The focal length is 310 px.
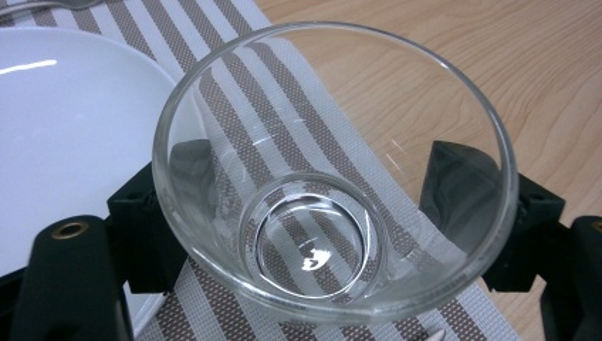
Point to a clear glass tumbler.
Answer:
[313,249]

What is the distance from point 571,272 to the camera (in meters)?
0.07

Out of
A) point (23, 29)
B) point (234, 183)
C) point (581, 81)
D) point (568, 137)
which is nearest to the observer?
point (234, 183)

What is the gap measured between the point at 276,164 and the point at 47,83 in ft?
0.48

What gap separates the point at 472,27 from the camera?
0.24 m

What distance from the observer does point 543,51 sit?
0.772 ft

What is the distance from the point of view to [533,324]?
150mm

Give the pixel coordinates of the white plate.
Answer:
(64, 128)

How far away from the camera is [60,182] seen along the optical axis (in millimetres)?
159

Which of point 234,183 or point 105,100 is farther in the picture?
point 105,100

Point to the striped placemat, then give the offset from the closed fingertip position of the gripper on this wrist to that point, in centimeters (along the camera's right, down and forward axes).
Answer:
[209, 26], offset (-7.0, -9.7, 10.9)

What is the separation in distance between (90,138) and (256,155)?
0.10 meters

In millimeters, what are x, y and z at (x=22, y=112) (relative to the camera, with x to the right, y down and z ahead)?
(-156, -32, 170)

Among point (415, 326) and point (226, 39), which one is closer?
point (415, 326)

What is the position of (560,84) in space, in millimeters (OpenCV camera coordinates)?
(188, -62, 221)

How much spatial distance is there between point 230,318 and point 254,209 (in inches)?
2.00

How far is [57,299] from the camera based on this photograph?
0.05 m

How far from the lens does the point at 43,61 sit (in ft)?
0.59

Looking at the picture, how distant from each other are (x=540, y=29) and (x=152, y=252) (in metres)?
0.32

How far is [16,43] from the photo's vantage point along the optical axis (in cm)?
17.6
